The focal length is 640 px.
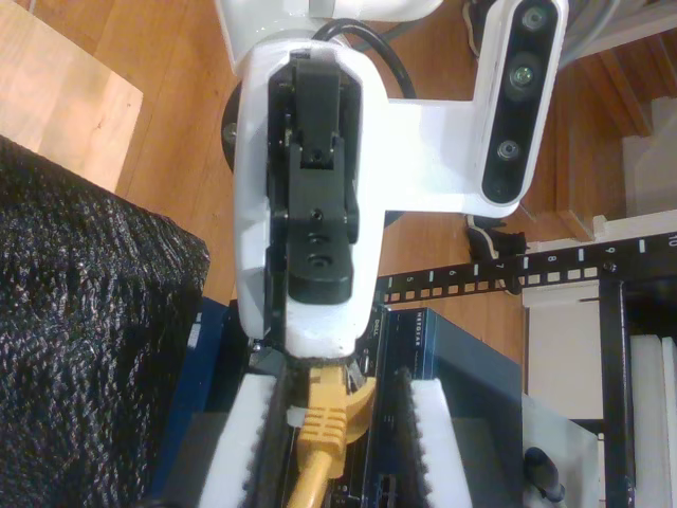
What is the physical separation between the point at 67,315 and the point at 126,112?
0.927 ft

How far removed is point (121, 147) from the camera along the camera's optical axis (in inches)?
27.84

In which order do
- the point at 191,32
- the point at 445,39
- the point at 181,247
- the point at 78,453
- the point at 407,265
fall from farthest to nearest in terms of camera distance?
the point at 445,39
the point at 407,265
the point at 191,32
the point at 181,247
the point at 78,453

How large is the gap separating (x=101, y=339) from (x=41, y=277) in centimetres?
7.3

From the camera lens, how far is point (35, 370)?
20.01 inches

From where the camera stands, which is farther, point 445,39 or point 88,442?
point 445,39

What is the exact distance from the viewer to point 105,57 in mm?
1631

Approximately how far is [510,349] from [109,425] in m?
2.795

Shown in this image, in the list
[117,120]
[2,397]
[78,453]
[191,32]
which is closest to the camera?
[2,397]

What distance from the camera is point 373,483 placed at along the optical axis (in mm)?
540

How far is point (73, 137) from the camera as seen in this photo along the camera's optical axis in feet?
2.173

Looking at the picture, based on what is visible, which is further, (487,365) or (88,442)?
(487,365)

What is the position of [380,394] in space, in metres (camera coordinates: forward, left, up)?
(0.565, -0.030, -0.125)

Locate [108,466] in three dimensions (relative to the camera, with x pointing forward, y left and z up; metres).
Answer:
(0.554, 0.203, -0.183)

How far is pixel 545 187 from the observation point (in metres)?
3.106

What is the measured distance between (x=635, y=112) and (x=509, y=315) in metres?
1.585

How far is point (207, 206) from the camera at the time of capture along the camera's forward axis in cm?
184.3

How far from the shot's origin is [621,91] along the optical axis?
372.5cm

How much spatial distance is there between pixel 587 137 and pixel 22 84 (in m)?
3.188

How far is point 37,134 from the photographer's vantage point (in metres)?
0.628

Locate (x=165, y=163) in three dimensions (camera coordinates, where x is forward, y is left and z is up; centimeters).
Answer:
(173.9, 48.6, 23.8)

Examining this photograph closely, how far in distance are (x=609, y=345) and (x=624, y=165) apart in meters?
3.848

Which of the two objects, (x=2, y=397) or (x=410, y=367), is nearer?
(x=2, y=397)
